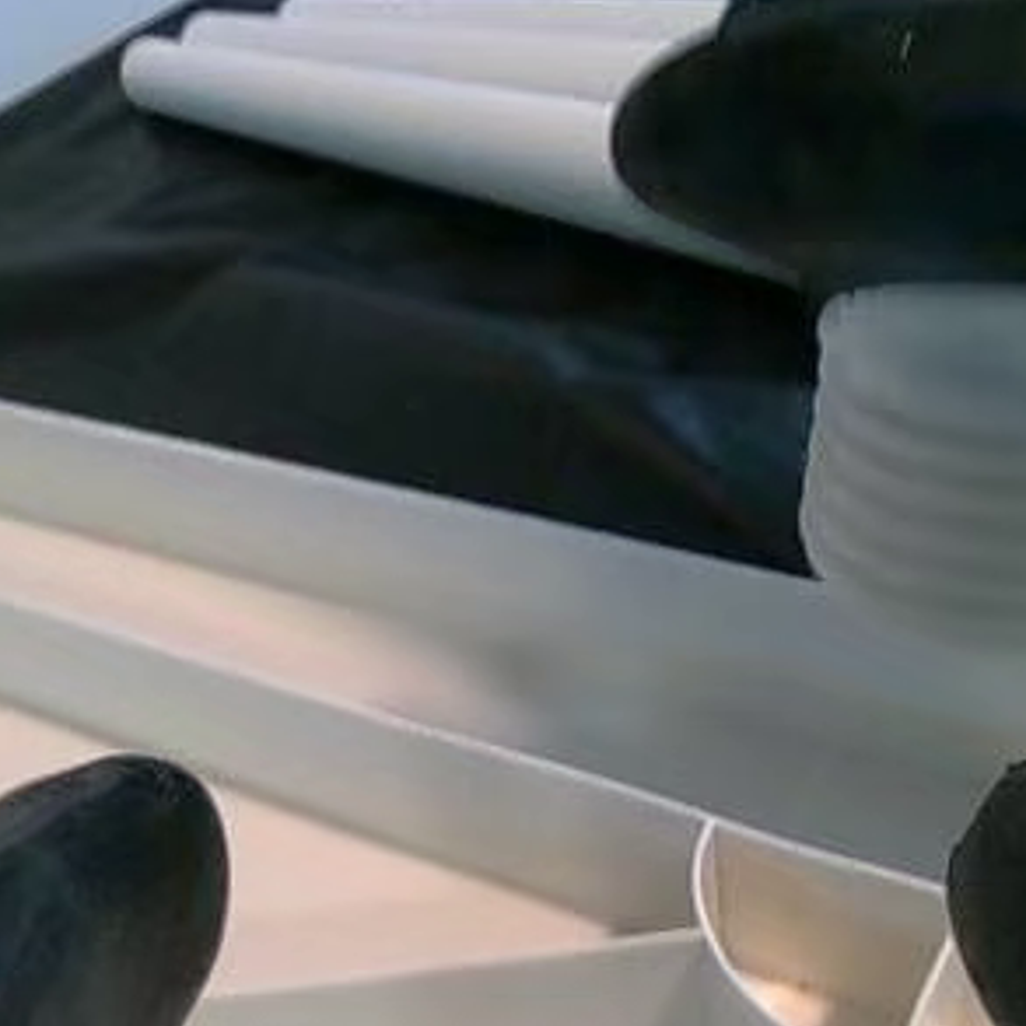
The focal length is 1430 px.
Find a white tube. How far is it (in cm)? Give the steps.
Pixel: (488, 145)
Endpoints: (444, 191), (473, 86)
Apparent size = sqrt((473 - 444)^2 + (191 - 86)^2) = 109 px
Actual size: about 3.0 cm
Depth = focal length * actual size / apparent size = 1430 * 3.0 / 109 = 39.4 cm
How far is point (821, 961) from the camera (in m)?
0.20
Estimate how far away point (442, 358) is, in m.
0.34
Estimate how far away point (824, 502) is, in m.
0.18
